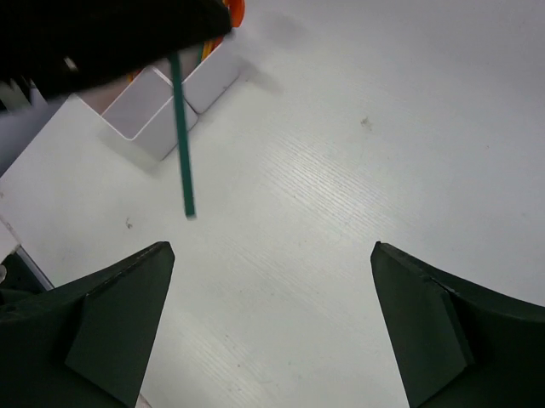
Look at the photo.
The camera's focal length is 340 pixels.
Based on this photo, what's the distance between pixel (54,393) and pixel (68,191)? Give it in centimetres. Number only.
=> 53.5
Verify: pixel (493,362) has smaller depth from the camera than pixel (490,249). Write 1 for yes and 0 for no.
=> 1
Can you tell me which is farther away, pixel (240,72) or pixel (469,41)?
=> pixel (240,72)
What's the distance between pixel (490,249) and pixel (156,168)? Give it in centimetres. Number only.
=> 43.9
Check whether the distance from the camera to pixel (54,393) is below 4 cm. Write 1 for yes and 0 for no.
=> 0
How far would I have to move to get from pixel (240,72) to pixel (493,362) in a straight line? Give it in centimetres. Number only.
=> 50.9
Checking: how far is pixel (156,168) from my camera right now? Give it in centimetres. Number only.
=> 49.7
